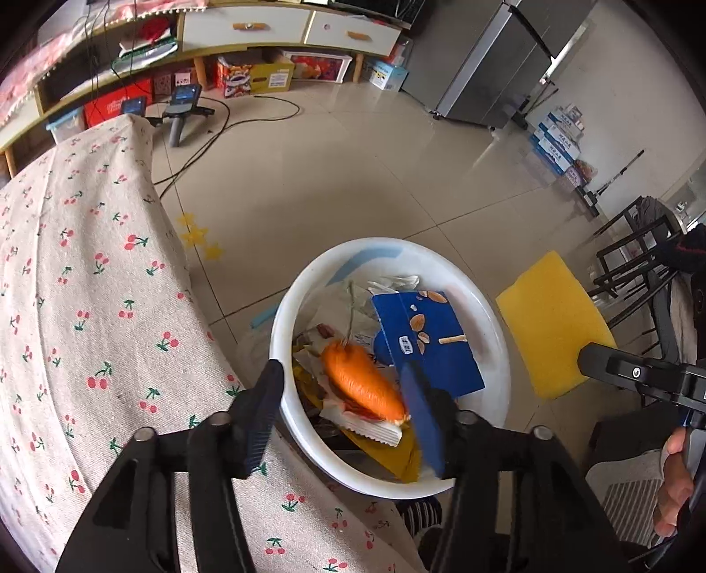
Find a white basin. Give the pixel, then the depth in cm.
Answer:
x=494, y=335, 20.6 centimetres
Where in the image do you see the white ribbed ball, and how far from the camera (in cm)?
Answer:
I don't see a white ribbed ball.
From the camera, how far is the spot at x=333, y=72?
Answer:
94.1 centimetres
